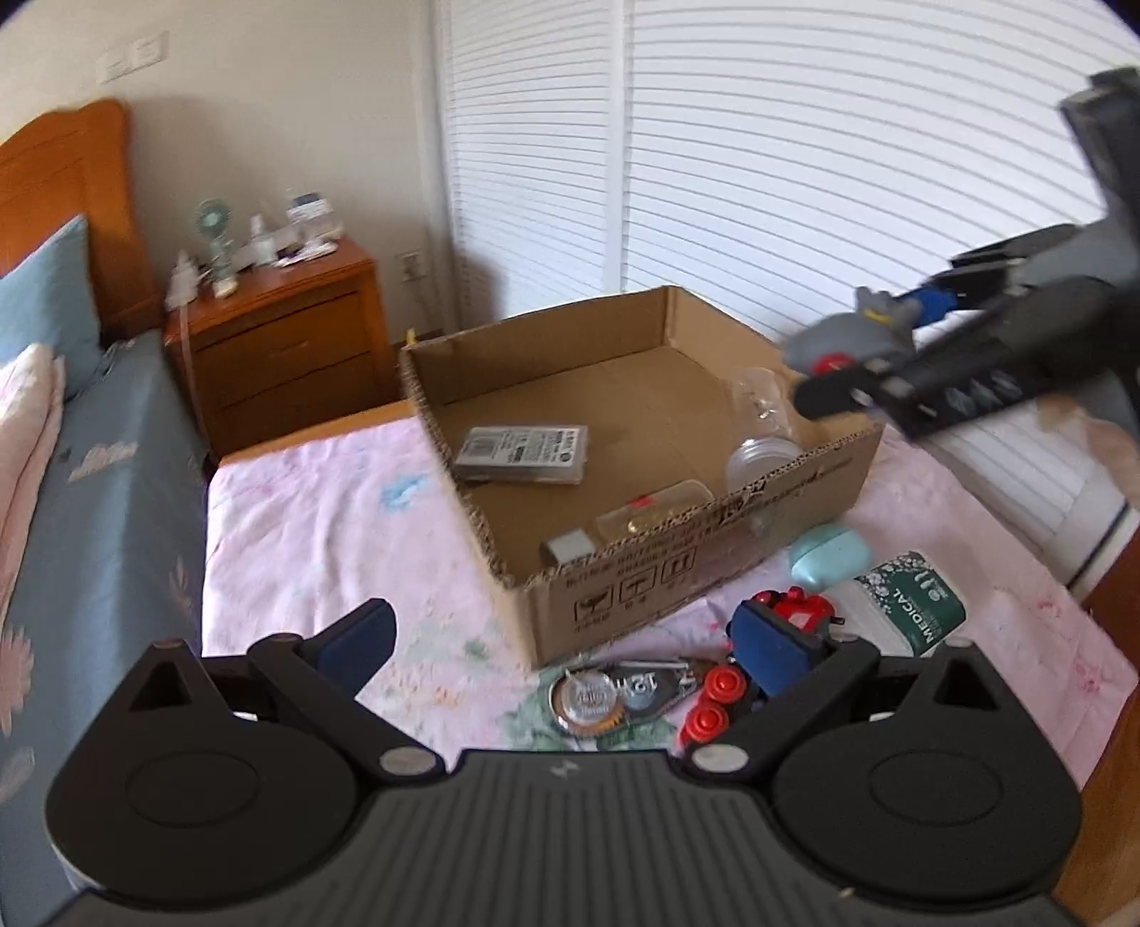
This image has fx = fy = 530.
From where the picture was taken, the green-white pack at (909, 607) is about 22.6 cm away.
Lengthwise, the labelled flat pack at (526, 455) comes in at around 8.4 cm.
Seen from the camera, the red toy lies at a depth of 21.7 cm.
